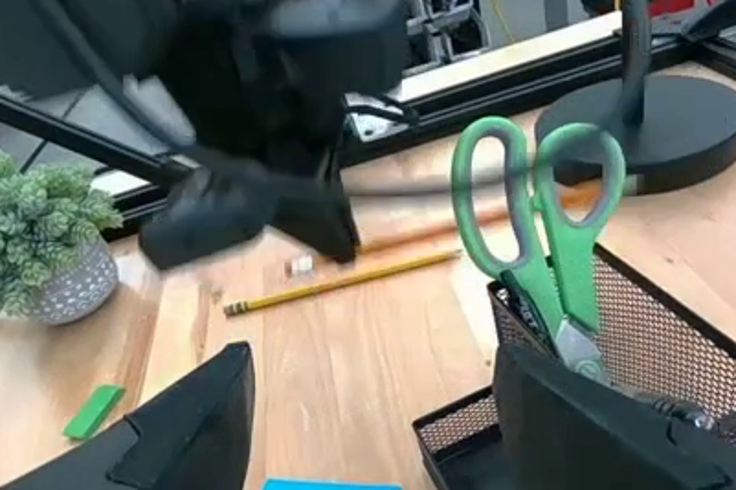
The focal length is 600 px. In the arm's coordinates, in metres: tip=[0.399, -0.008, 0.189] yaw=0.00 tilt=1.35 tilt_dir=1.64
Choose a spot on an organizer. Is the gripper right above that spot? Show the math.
Organizer: at (657, 342)
Spot straight below the gripper: below the image
Offset right in the image ≈ 0.096 m
Offset up in the image ≈ 0.102 m
Image right, in the arm's axes = (cos(yaw), sin(yaw)) = (cos(0.00), sin(0.00)) = (1.000, 0.000)
Image up, in the arm's axes = (-sin(yaw), cos(yaw)) = (0.000, 1.000)
Move = offset right * image right + offset up * image up = 0.096 * (1.000, 0.000) + 0.102 * (0.000, 1.000) = (0.096, 0.102) m
Goal = tip + move = (0.399, -0.008) + (0.096, 0.102) = (0.495, 0.094) m
Length of the move = sqrt(0.096^2 + 0.102^2) = 0.140 m
Lined up (within 0.02 m)? 0.140 >= 0.02, so no
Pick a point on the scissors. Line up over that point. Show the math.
Scissors: at (560, 292)
Spot straight below the gripper: below the image
Offset right in the image ≈ 0.067 m
Offset up in the image ≈ 0.126 m
Image right, in the arm's axes = (cos(yaw), sin(yaw)) = (cos(0.00), sin(0.00)) = (1.000, 0.000)
Image up, in the arm's axes = (-sin(yaw), cos(yaw)) = (0.000, 1.000)
Move = offset right * image right + offset up * image up = 0.067 * (1.000, 0.000) + 0.126 * (0.000, 1.000) = (0.067, 0.126) m
Goal = tip + move = (0.399, -0.008) + (0.067, 0.126) = (0.466, 0.118) m
Length of the move = sqrt(0.067^2 + 0.126^2) = 0.143 m
Lined up before moving (within 0.02 m)? 0.143 >= 0.02, so no
